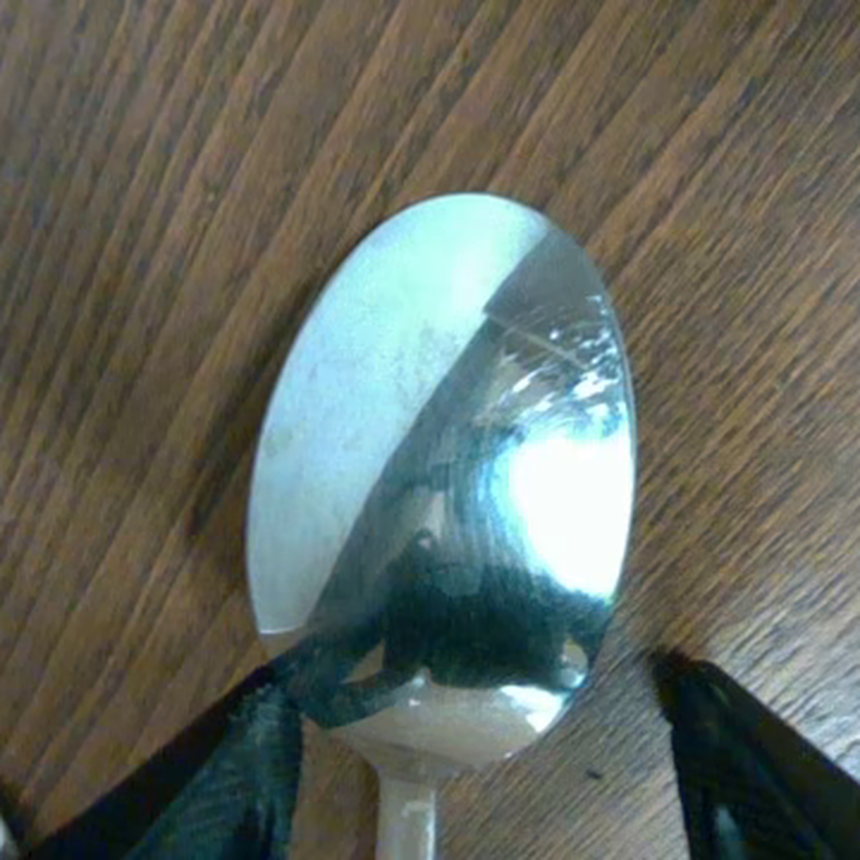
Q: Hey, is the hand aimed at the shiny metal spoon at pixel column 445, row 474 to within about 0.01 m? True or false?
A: False.
